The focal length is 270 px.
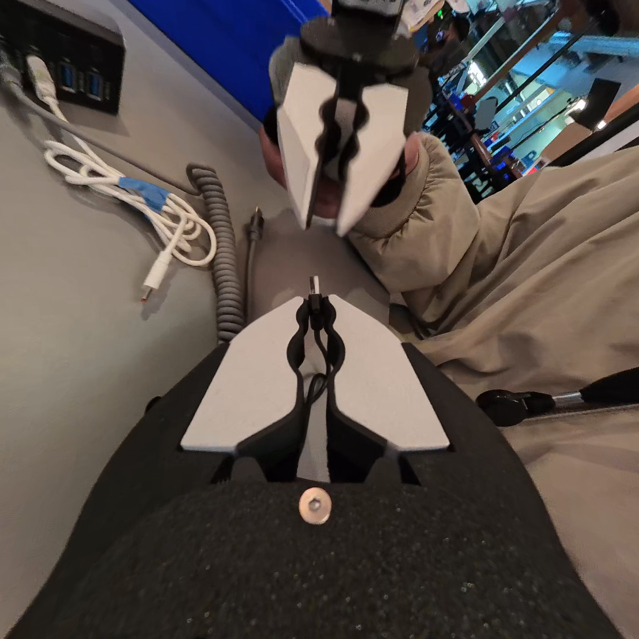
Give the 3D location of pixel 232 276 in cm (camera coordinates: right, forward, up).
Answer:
(-5.9, 18.2, 2.9)

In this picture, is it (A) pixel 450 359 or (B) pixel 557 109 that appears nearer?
(A) pixel 450 359

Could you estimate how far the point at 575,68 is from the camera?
4452 millimetres

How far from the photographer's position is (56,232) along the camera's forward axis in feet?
0.467

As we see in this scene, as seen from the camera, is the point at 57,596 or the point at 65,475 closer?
the point at 57,596

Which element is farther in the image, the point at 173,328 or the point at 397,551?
the point at 173,328

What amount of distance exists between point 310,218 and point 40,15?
187 mm

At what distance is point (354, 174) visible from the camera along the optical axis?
0.385 ft

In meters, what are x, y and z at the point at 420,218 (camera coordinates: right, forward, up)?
(0.110, 0.294, 0.111)

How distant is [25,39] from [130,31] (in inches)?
6.42

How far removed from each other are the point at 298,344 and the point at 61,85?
9.17 inches

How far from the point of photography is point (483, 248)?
34.5 cm

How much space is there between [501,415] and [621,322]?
119 mm

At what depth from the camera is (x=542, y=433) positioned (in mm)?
227

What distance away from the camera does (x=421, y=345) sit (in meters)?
0.324

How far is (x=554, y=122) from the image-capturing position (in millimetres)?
3437

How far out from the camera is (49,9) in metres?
0.143
